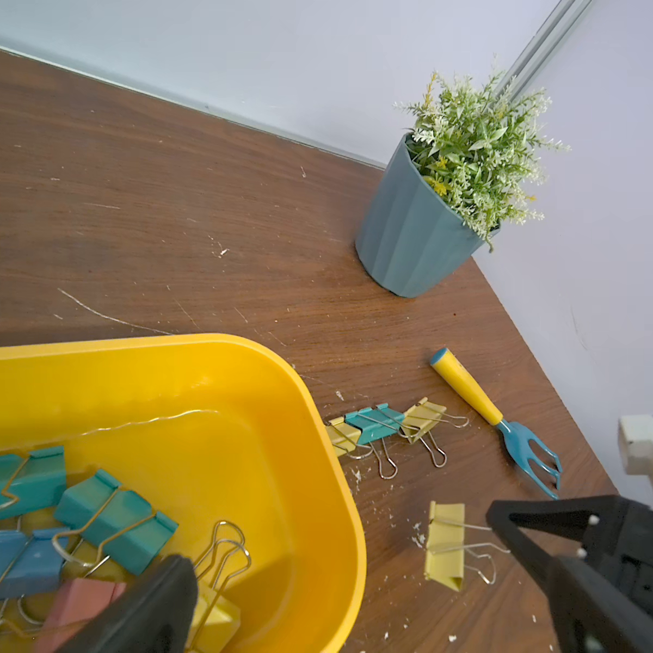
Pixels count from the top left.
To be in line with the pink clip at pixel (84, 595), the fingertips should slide 12.9 centimeters left.
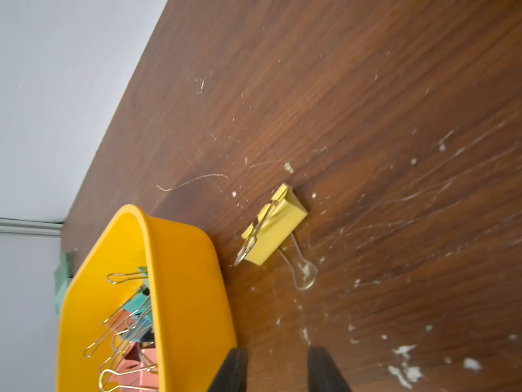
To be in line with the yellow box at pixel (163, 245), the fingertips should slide 6.9 centimeters left.
